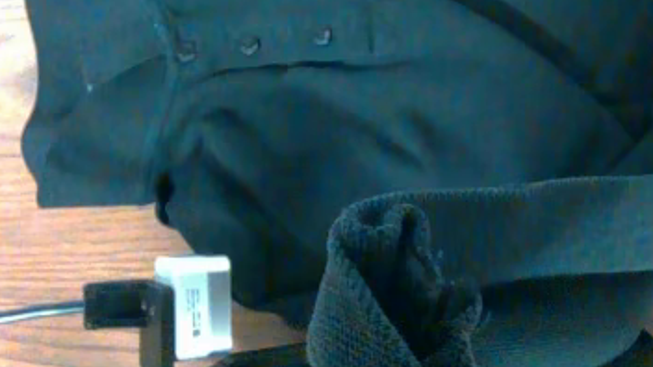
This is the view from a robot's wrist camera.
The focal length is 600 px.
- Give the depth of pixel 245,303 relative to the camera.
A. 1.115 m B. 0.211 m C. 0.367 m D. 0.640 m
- C
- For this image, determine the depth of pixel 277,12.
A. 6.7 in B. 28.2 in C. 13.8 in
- C
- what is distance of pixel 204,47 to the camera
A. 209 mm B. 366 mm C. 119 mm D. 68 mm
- B
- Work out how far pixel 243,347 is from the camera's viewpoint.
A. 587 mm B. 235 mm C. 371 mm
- C
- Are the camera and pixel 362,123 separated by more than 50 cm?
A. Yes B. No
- B
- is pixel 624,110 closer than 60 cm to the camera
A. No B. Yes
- B
